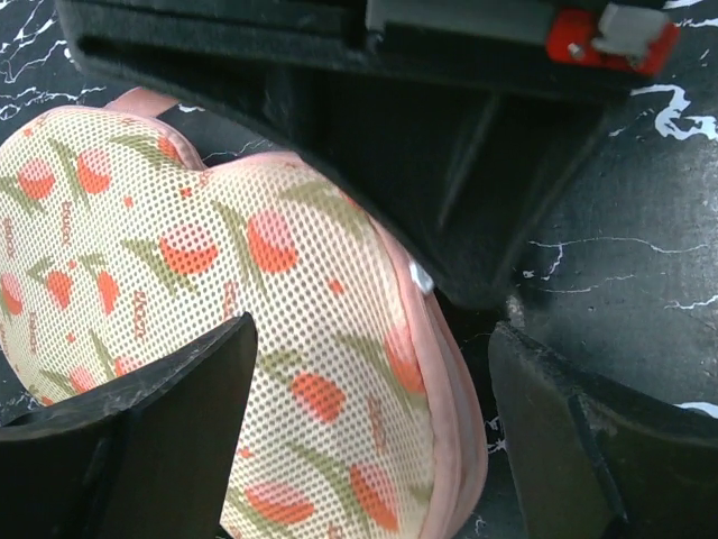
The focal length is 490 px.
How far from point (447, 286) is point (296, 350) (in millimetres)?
64

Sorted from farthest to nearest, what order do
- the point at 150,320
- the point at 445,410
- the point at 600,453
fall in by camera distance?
the point at 150,320 → the point at 445,410 → the point at 600,453

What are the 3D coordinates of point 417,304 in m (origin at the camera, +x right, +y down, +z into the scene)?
(0.018, 0.011, 0.146)

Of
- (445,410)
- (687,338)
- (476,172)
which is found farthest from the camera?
(687,338)

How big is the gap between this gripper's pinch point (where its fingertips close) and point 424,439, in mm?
37

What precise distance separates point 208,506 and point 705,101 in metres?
0.213

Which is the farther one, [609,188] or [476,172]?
[609,188]

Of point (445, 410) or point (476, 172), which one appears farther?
point (445, 410)

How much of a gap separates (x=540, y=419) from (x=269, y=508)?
0.124 meters

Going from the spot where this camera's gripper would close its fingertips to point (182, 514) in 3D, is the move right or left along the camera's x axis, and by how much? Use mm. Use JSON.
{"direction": "left", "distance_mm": 39}

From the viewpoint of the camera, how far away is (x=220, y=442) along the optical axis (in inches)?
4.70

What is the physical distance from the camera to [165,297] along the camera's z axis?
203mm

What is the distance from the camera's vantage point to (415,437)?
154 mm

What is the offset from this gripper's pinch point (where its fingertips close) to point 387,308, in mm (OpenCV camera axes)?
(6, -8, 4)

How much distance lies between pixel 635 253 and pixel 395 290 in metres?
0.102

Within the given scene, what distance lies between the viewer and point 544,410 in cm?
9.8

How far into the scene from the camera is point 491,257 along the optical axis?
12.8 centimetres

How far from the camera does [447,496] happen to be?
15.0 cm

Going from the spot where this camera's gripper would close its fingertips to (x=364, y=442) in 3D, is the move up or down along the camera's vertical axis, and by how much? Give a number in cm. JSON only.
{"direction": "down", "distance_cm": 4.0}

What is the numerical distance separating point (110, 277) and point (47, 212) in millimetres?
56

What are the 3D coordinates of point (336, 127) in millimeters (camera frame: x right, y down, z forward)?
(-5, -30, 103)

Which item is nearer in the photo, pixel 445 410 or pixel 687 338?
pixel 445 410

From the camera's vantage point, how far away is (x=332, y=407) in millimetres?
170

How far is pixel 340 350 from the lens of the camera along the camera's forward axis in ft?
0.548

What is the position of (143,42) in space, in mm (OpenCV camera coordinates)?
(-34, -36, 79)

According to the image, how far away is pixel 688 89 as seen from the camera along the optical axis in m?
0.180

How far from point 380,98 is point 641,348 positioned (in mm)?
146
